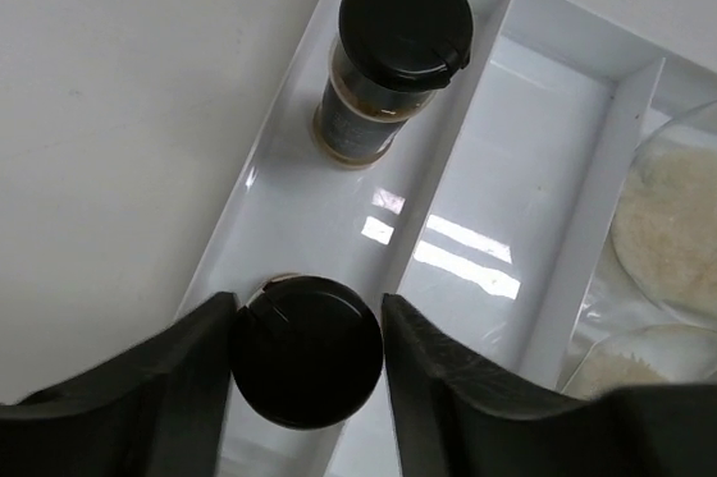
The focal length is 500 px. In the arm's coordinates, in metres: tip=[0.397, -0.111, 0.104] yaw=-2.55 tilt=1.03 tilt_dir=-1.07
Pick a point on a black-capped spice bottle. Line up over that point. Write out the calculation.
Black-capped spice bottle: at (305, 363)
Where the gripper would land: (307, 303)
Gap right in the image ≈ -0.003 m
Gap up in the image ≈ -0.016 m
Image right, in the arm's axes = (cos(yaw), sin(yaw)) = (cos(-2.55), sin(-2.55)) = (-0.830, -0.558)
Image up, in the arm's axes = (-sin(yaw), cos(yaw)) = (0.558, -0.830)
Move = gap right × image right + gap up × image up = -0.003 × (-0.830, -0.558) + (-0.016) × (0.558, -0.830) = (-0.006, 0.015) m
Target = tip + move = (0.397, -0.111) + (-0.006, 0.015) = (0.391, -0.096) m
Length of the move = √((-0.006)² + 0.015²) = 0.016 m
Lined up already (within 0.02 m)? 0.016 < 0.02, so yes
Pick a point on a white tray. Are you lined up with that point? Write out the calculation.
White tray: at (516, 152)
Where the gripper would land: (307, 303)
Gap right in the image ≈ 0.117 m
Gap up in the image ≈ 0.079 m
Image right, in the arm's axes = (cos(yaw), sin(yaw)) = (cos(-2.55), sin(-2.55)) = (-0.830, -0.558)
Image up, in the arm's axes = (-sin(yaw), cos(yaw)) = (0.558, -0.830)
Move = gap right × image right + gap up × image up = 0.117 × (-0.830, -0.558) + 0.079 × (0.558, -0.830) = (-0.053, -0.131) m
Target = tip + move = (0.397, -0.111) + (-0.053, -0.131) = (0.344, -0.242) m
Length of the move = √((-0.053)² + (-0.131)²) = 0.141 m
Lined up (within 0.02 m)? 0.141 ≥ 0.02, so no
